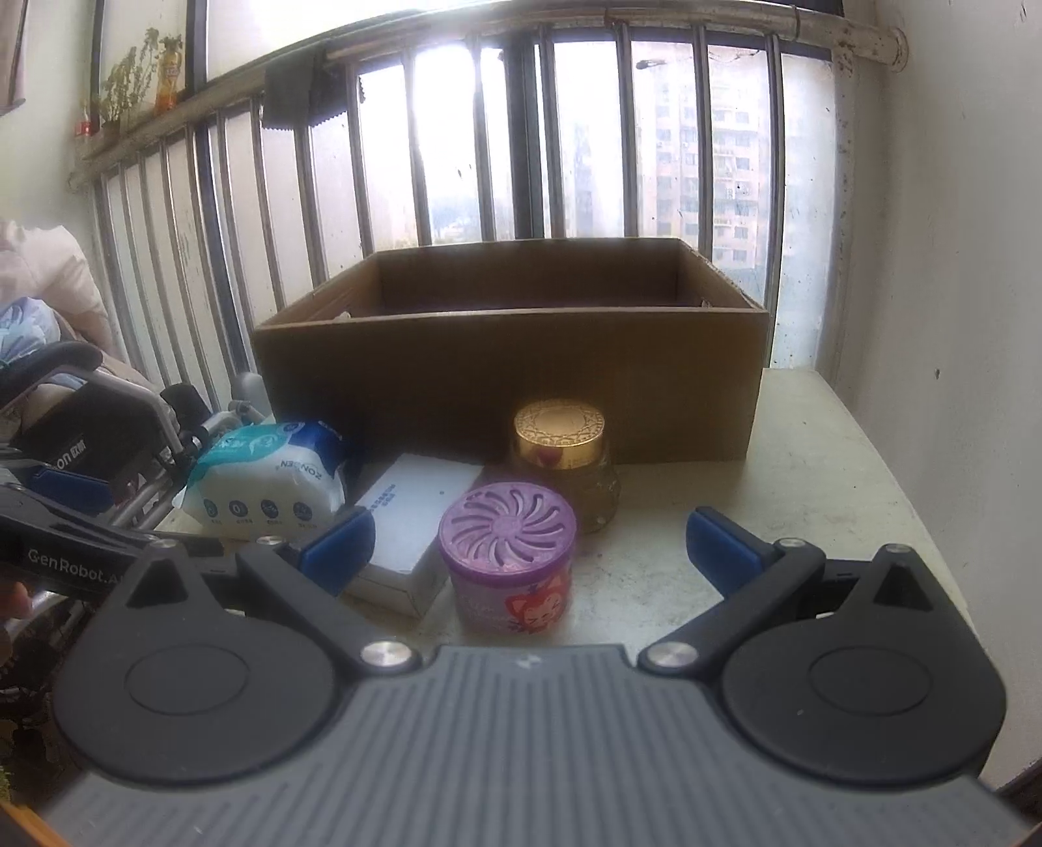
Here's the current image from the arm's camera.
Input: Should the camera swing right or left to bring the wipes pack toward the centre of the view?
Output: left
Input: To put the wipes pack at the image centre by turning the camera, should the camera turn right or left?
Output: left
